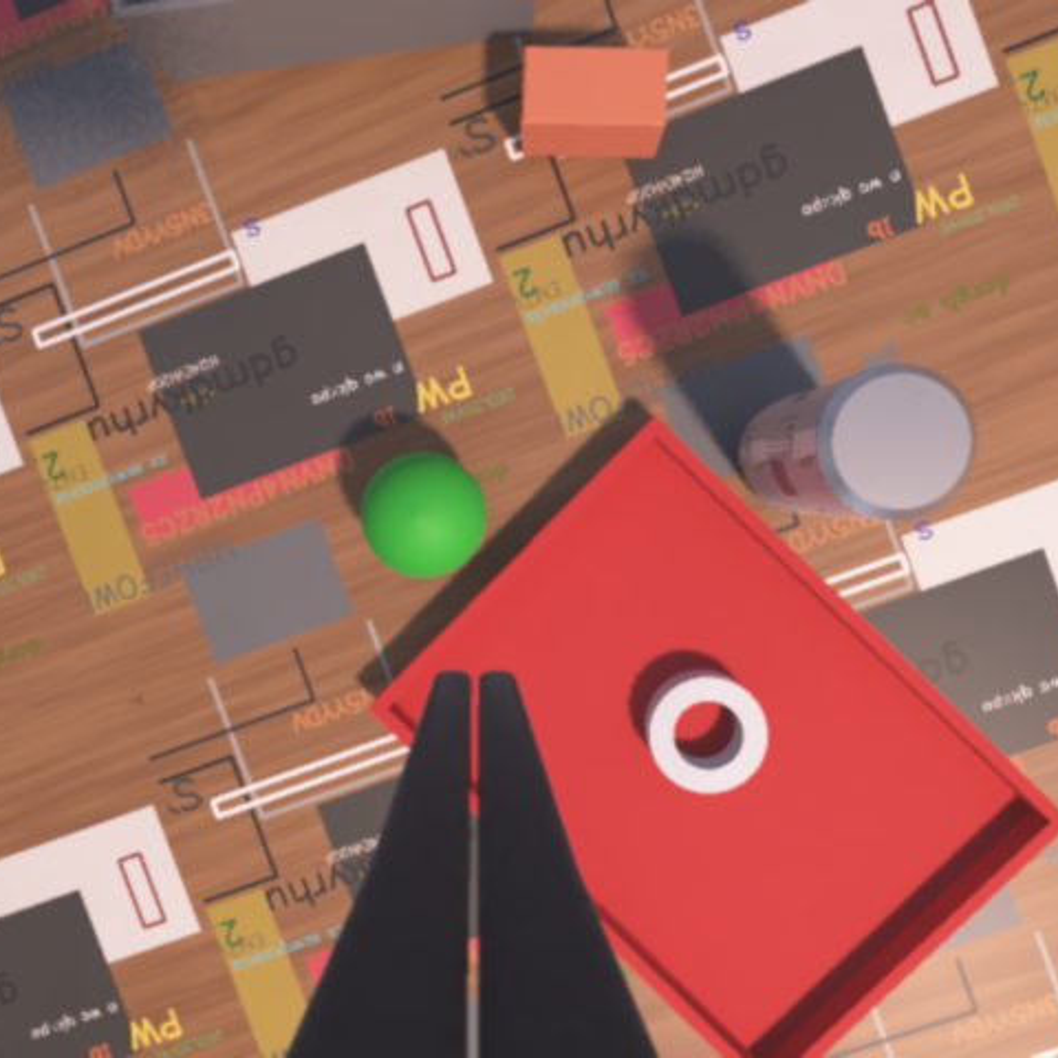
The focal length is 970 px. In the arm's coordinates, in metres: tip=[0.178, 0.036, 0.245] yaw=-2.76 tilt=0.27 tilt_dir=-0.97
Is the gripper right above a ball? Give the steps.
Ball: pixel (424, 514)
Where the gripper would land: (515, 558)
Offset right in the picture ≈ -0.038 m
Offset up in the picture ≈ 0.021 m
Picture right, in the arm's axes = (cos(yaw), sin(yaw)) = (cos(-2.76), sin(-2.76)) = (-0.928, -0.372)
Picture up, in the arm's axes = (-sin(yaw), cos(yaw)) = (0.372, -0.928)
Move = offset right × picture right + offset up × picture up = -0.038 × (-0.928, -0.372) + 0.021 × (0.372, -0.928) = (0.043, -0.005) m
New position = tip + move = (0.178, 0.036) + (0.043, -0.005) = (0.221, 0.031) m
Length of the move = √(0.043² + (-0.005)²) = 0.043 m
Lined up (within 0.02 m)? 0.043 ≥ 0.02, so no
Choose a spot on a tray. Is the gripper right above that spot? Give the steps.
Tray: pixel (829, 799)
Where the gripper would land: (515, 558)
Offset right in the picture ≈ 0.148 m
Offset up in the picture ≈ -0.113 m
Picture right, in the arm's axes = (cos(yaw), sin(yaw)) = (cos(-2.76), sin(-2.76)) = (-0.928, -0.372)
Picture up, in the arm's axes = (-sin(yaw), cos(yaw)) = (0.372, -0.928)
Move = offset right × picture right + offset up × picture up = 0.148 × (-0.928, -0.372) + (-0.113) × (0.372, -0.928) = (-0.179, 0.050) m
New position = tip + move = (0.178, 0.036) + (-0.179, 0.050) = (-0.001, 0.086) m
Length of the move = √((-0.179)² + 0.050²) = 0.186 m
Lined up (within 0.02 m)? 0.186 ≥ 0.02, so no
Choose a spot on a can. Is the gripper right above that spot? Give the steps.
Can: pixel (862, 446)
Where the gripper would land: (515, 558)
Offset right in the picture ≈ 0.117 m
Offset up in the picture ≈ 0.047 m
Picture right, in the arm's axes = (cos(yaw), sin(yaw)) = (cos(-2.76), sin(-2.76)) = (-0.928, -0.372)
Picture up, in the arm's axes = (-sin(yaw), cos(yaw)) = (0.372, -0.928)
Move = offset right × picture right + offset up × picture up = 0.117 × (-0.928, -0.372) + 0.047 × (0.372, -0.928) = (-0.091, -0.087) m
New position = tip + move = (0.178, 0.036) + (-0.091, -0.087) = (0.087, -0.051) m
Length of the move = √((-0.091)² + (-0.087)²) = 0.126 m
Lined up (within 0.02 m)? 0.126 ≥ 0.02, so no
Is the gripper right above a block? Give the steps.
Block: pixel (594, 100)
Where the gripper would land: (515, 558)
Offset right in the picture ≈ 0.032 m
Offset up in the picture ≈ 0.197 m
Picture right, in the arm's axes = (cos(yaw), sin(yaw)) = (cos(-2.76), sin(-2.76)) = (-0.928, -0.372)
Picture up, in the arm's axes = (-sin(yaw), cos(yaw)) = (0.372, -0.928)
Move = offset right × picture right + offset up × picture up = 0.032 × (-0.928, -0.372) + 0.197 × (0.372, -0.928) = (0.044, -0.195) m
New position = tip + move = (0.178, 0.036) + (0.044, -0.195) = (0.222, -0.159) m
Length of the move = √(0.044² + (-0.195)²) = 0.200 m
Lined up (within 0.02 m)? 0.200 ≥ 0.02, so no
